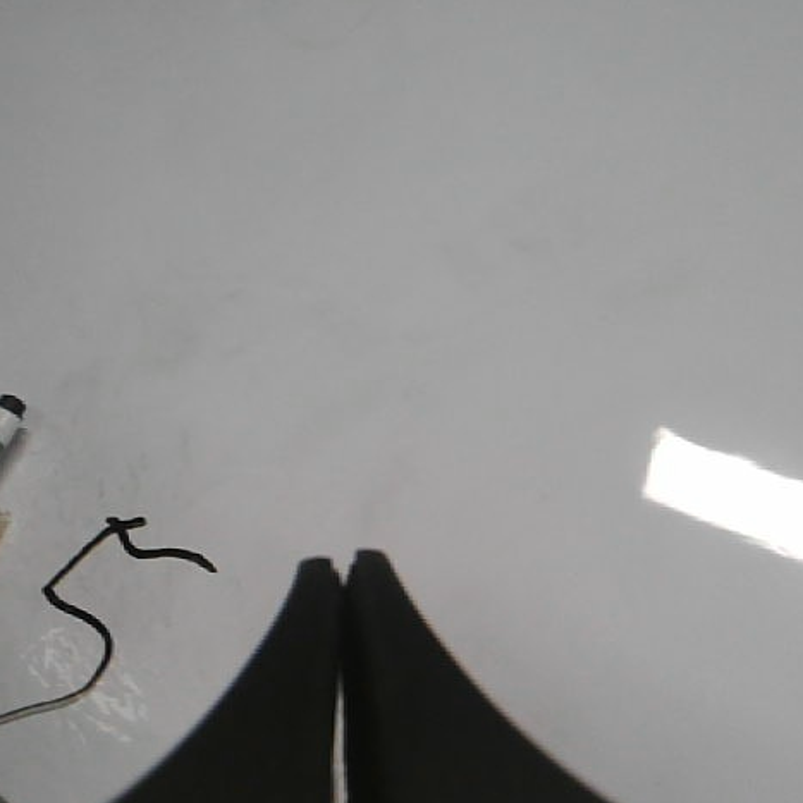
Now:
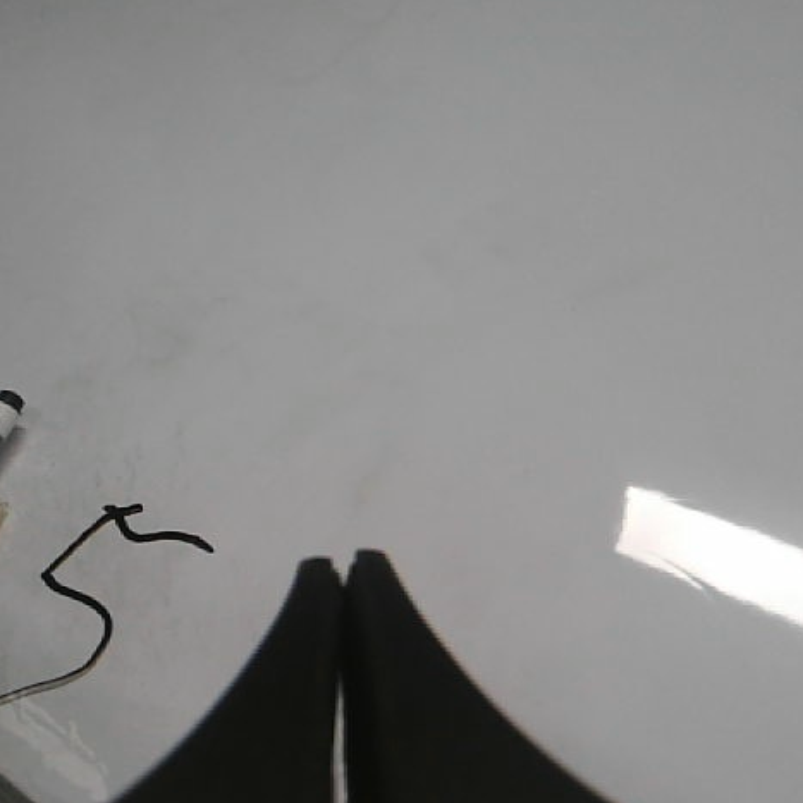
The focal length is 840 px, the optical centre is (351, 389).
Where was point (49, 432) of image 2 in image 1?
[52, 437]
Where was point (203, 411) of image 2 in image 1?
[208, 419]
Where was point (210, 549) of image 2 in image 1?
[213, 569]
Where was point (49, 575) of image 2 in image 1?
[50, 590]
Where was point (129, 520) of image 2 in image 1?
[132, 534]
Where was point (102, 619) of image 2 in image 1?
[102, 639]
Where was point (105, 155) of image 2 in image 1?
[110, 136]
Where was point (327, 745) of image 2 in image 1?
on the gripper
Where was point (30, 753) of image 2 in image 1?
[30, 777]
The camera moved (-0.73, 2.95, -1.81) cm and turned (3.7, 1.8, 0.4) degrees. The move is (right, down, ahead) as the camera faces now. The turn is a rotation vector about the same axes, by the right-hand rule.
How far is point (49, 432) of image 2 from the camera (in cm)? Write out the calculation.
Same point in image 1: (52, 437)
Lens distortion: small
Without the rotation = (52, 437) rotated by (-3.7, -1.8, -0.4) degrees = (21, 495)
Parallax in y = 495 − 432 = 63 px
Pixels from centre = 495 − 389 = 106 px
Depth = (focal length × move down − pixels from centre × move ahead) ÷ parallax = (840 × 2.95 − 106 × (-1.81)) ÷ 63 = (2478 − (-191.86)) ÷ 63 = 2669.86 ÷ 63 = 42.4 cm
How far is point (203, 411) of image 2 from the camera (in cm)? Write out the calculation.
Same point in image 1: (208, 419)
Lens distortion: small
Without the rotation = (208, 419) rotated by (-3.7, -1.8, -0.4) degrees = (180, 475)
Parallax in y = 475 − 411 = 64 px
Pixels from centre = 475 − 389 = 86 px
Depth = (focal length × move down − pixels from centre × move ahead) ÷ parallax = (840 × 2.95 − 86 × (-1.81)) ÷ 64 = (2478 − (-155.66)) ÷ 64 = 2633.66 ÷ 64 = 41.2 cm
